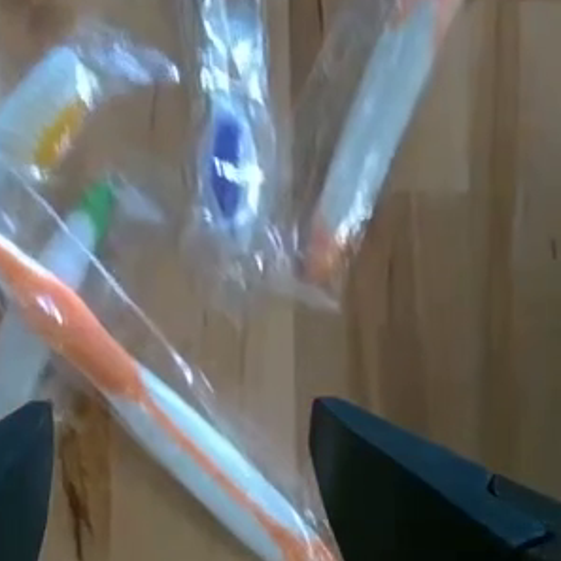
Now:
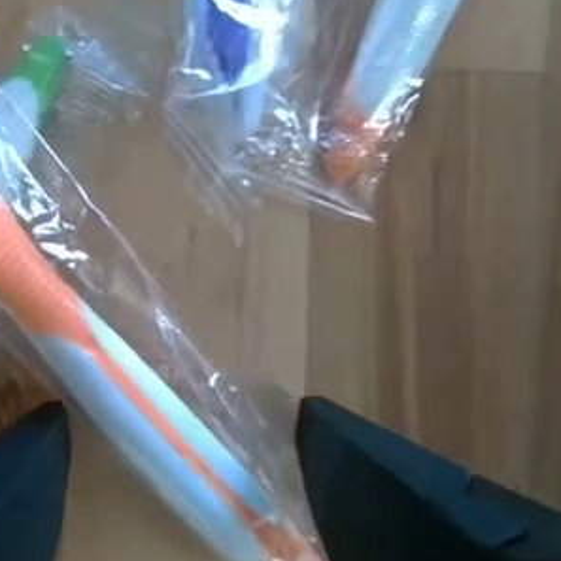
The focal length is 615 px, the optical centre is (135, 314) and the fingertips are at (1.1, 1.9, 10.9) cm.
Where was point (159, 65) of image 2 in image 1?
[178, 203]
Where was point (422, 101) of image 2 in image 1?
[375, 218]
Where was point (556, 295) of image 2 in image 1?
[491, 360]
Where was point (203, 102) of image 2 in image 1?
[208, 231]
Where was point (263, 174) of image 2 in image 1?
[256, 279]
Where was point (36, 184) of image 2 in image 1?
[91, 288]
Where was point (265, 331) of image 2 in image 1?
[262, 393]
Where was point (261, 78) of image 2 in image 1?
[249, 215]
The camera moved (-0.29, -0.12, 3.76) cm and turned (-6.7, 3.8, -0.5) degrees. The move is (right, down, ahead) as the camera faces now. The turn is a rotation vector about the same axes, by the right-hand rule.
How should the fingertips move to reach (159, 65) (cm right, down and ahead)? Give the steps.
In image 1: (178, 203)
Lens distortion: small
With the camera's turn undone = (178, 203) rotated by (6.7, -3.8, 0.5) degrees = (139, 127)
Disparity in y = 127 − 65 = 62 px
Pixels from centre = 127 − 314 = -187 px
Depth = (focal length × move down − pixels from centre × move ahead) / disparity = (615 × (-0.12) − (-187) × 3.76) / 62 = (-73.8 − (-703.12)) / 62 = 629.32 / 62 = 10.2 cm
Right of the camera = (x − centre x) × depth / focal length = (159 − 135) × 10.2 / 615 = 0.4 cm
Down from the camera = (y − centre y) × depth / focal length = (65 − 314) × 10.2 / 615 = -4.1 cm
From the fingertips = (right, down, depth) − fingertips = (0.4, -4.1, 10.2) − (1.1, 1.9, 10.9) = (-0.7, -6.0, -0.7) cm
Would the fingertips close on that exact spot? no
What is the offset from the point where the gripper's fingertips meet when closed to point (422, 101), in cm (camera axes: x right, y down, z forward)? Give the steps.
In image 1: (375, 218)
Lens distortion: small
With the camera's turn undone = (375, 218) rotated by (6.7, -3.8, 0.5) degrees = (336, 148)
Disparity in x = 336 − 422 = -86 px
Pixels from centre = 336 − 135 = 201 px
Depth = (focal length × move right − pixels from centre × move ahead) / disparity = (615 × (-0.29) − 201 × 3.76) / (-86) = (-178.35 − 755.76) / (-86) = -934.11 / (-86) = 10.9 cm
Right of the camera = (x − centre x) × depth / focal length = (422 − 135) × 10.9 / 615 = 5.1 cm
Down from the camera = (y − centre y) × depth / focal length = (101 − 314) × 10.9 / 615 = -3.8 cm
From the fingertips = (right, down, depth) − fingertips = (5.1, -3.8, 10.9) − (1.1, 1.9, 10.9) = (4.0, -5.7, 0.0) cm
Would the fingertips close on that exact spot? no
